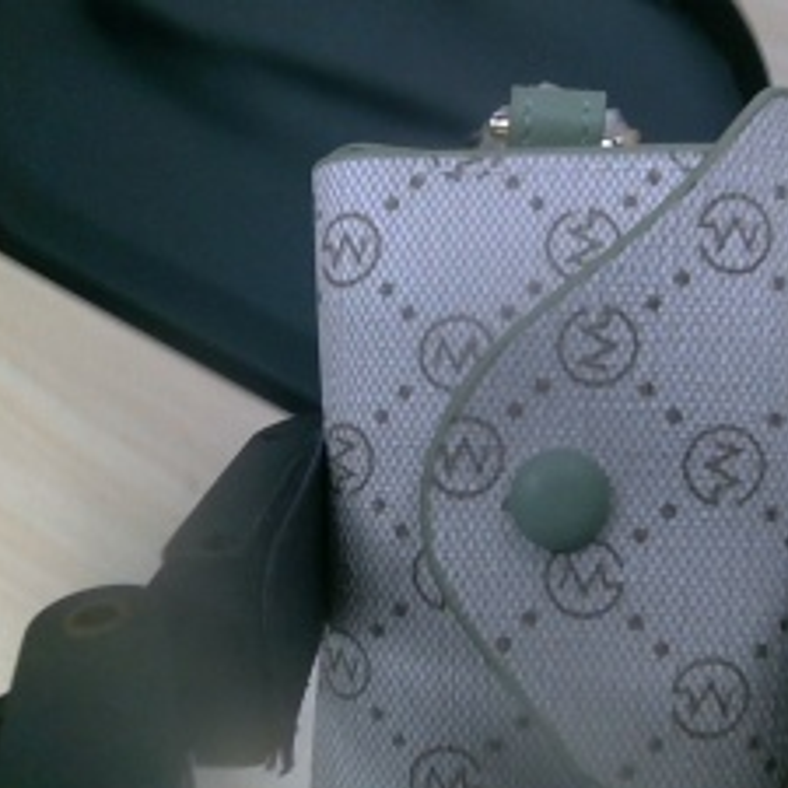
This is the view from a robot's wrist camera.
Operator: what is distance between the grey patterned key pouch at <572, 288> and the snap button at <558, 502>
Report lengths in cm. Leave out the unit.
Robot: 2.2
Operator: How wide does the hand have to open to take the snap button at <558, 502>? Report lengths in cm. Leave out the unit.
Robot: 1.0
